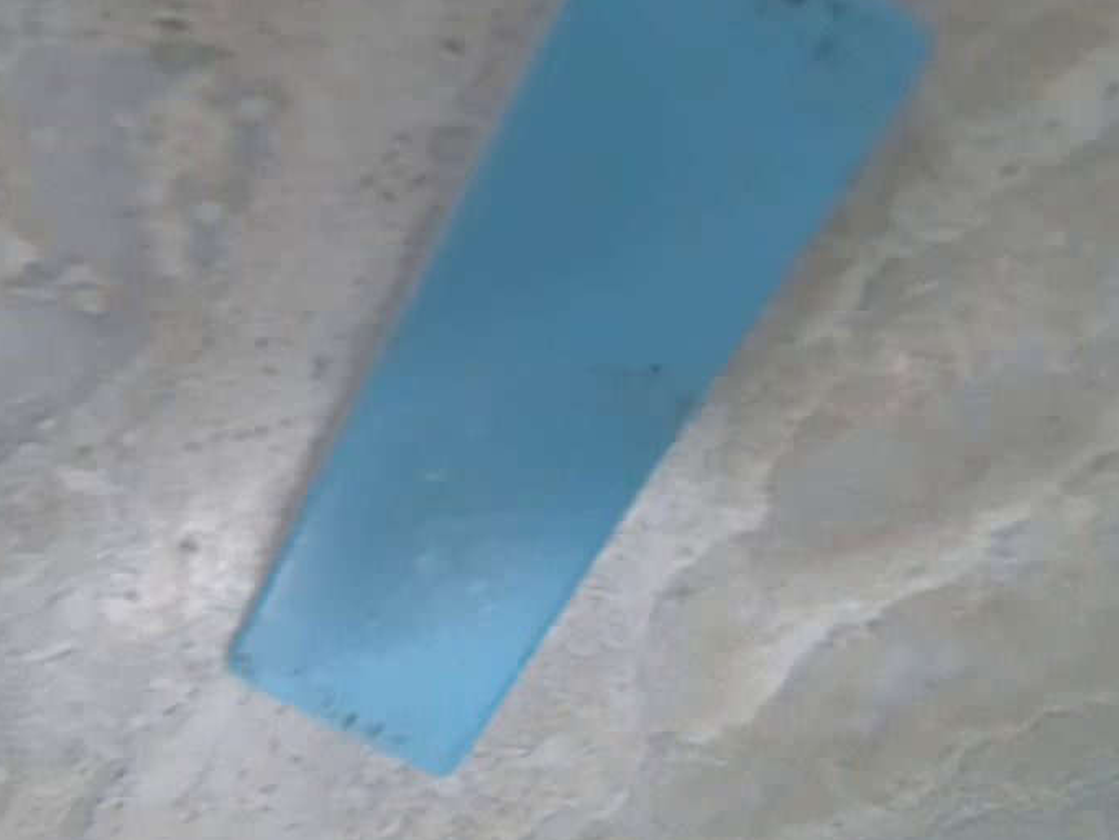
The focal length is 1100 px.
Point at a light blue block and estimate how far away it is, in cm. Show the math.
Location: (718, 79)
Edge pixels: (434, 255), (701, 392)
Span in the image = sqrt((701 - 434)^2 + (392 - 255)^2) = 300 px
True span ≈ 2.8 cm
Depth = focal length * true span / span in the image = 1100 * 2.8 / 300 = 10.3 cm
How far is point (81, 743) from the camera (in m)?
0.147
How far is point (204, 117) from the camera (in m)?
0.111
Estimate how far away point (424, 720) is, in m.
0.124
